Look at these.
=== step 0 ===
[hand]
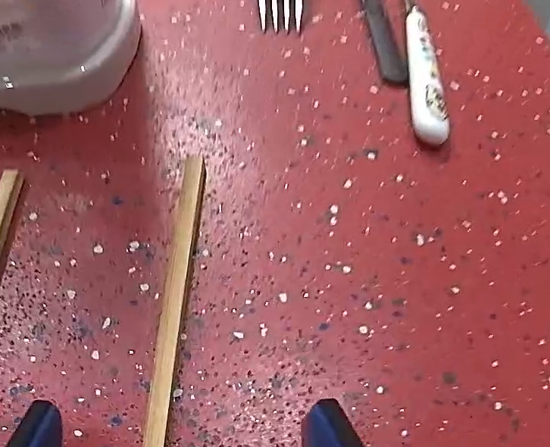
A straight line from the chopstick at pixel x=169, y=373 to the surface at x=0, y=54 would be 13.3 centimetres long.
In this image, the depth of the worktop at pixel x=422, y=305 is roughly 14.7 centimetres.
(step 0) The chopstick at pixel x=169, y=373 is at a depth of 12.4 centimetres.
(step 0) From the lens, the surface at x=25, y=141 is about 16.8 centimetres away.
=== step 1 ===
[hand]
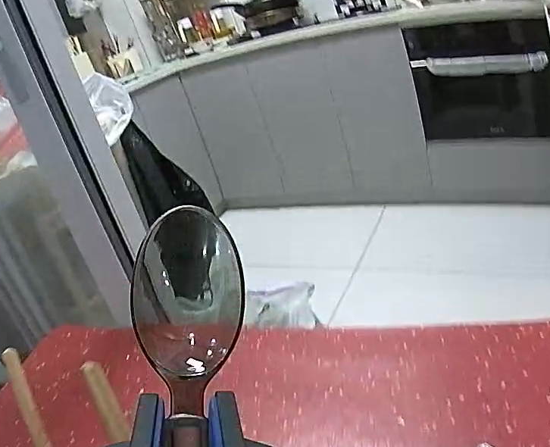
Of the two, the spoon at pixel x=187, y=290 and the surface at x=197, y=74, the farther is the surface at x=197, y=74.
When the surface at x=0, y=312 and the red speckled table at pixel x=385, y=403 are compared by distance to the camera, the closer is the red speckled table at pixel x=385, y=403.
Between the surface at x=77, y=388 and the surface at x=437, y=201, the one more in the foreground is the surface at x=77, y=388.
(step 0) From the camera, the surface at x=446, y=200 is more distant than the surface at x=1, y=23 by 3.5 centimetres.
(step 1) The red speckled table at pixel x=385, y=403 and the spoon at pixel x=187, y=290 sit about 32.3 centimetres from each other.
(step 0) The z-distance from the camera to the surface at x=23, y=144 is 16.7 centimetres.
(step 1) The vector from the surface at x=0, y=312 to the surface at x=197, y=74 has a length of 146.5 centimetres.
